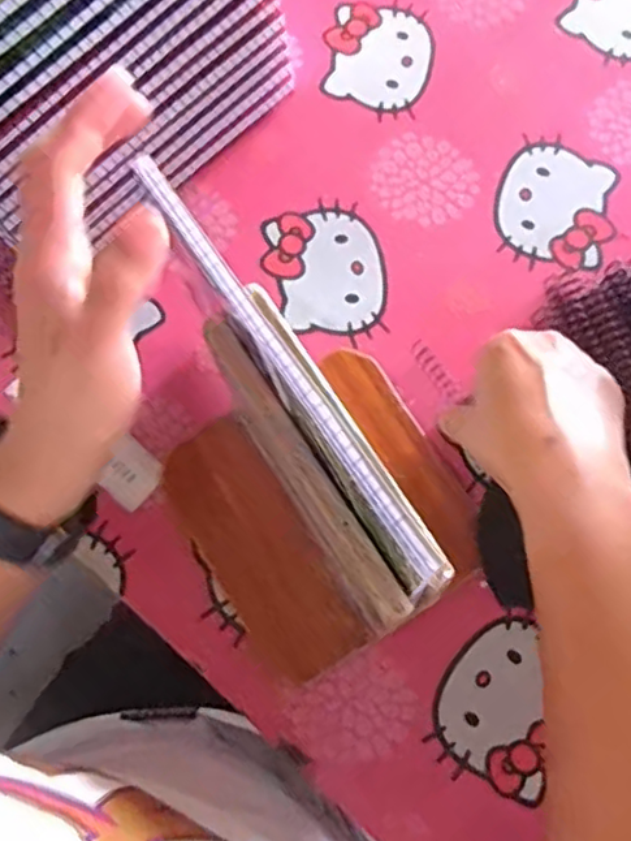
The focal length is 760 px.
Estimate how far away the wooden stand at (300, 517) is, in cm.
35.8
